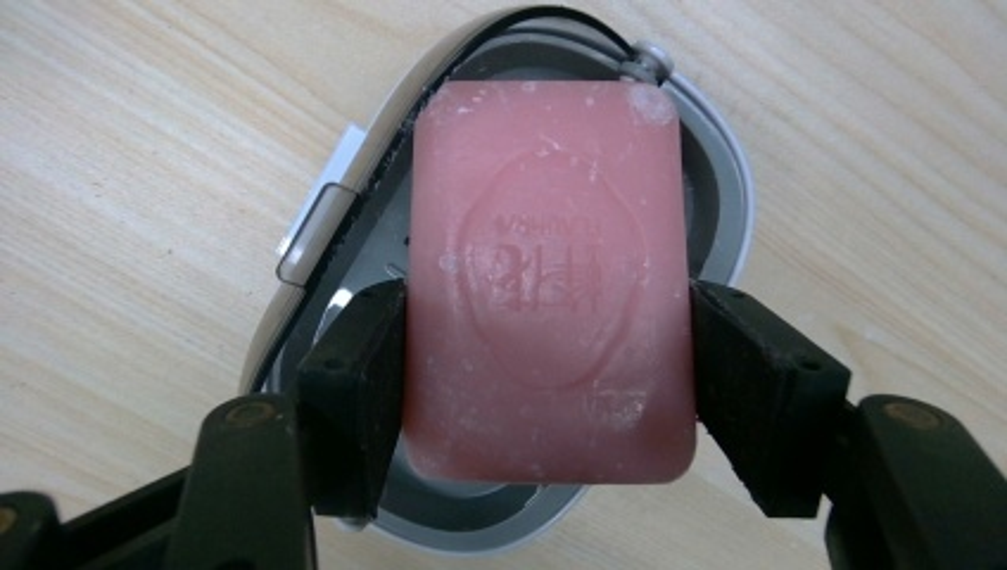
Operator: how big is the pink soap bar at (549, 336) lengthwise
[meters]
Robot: About 0.07 meters.
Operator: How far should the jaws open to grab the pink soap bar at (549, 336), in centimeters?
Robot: About 5 centimeters.
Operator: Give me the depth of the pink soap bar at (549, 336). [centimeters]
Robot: About 9 centimeters.
